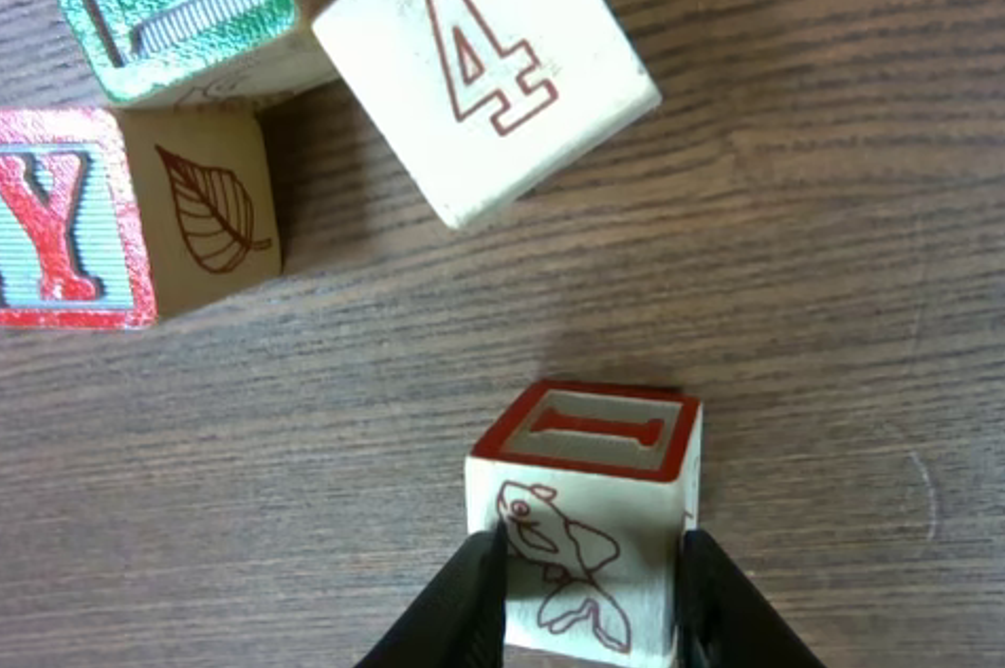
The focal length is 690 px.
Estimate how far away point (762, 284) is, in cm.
11.1
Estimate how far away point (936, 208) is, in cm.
10.4
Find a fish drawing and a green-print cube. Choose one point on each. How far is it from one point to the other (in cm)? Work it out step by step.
Fish drawing: pixel (559, 544), depth ≈ 9.4 cm
Green-print cube: pixel (191, 5), depth ≈ 8.1 cm
Difference in the image plane ≈ 8.1 cm
Depth difference = 9.4 - 8.1 = 1.3 cm
Total distance = √(difference in the image plane² + depth difference²) = √(8.1² + 1.3²) = 8.2 cm
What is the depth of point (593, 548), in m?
0.093
